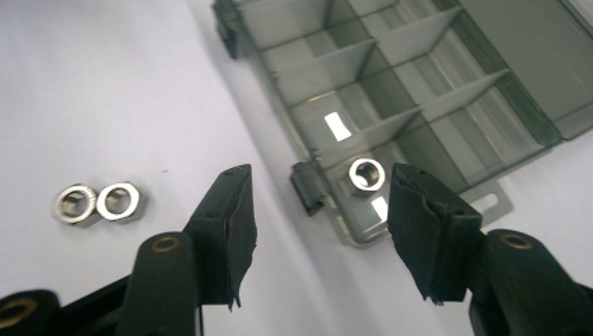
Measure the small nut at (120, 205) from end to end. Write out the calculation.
True size: about 2.2 cm
Opposite edges: (120, 184), (120, 223)
Size in pixels = 223 - 184 = 39 px
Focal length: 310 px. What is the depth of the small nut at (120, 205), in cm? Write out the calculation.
Distance from the camera = focal length * true size / size in pixels = 310 * 2.2 / 39 = 17.5 cm
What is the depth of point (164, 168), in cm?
18.3
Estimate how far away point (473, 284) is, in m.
0.070
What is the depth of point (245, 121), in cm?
19.7
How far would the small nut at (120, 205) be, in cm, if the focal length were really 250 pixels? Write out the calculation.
Distance from the camera = focal length * true size / size in pixels = 250 * 2.2 / 39 = 14.1 cm
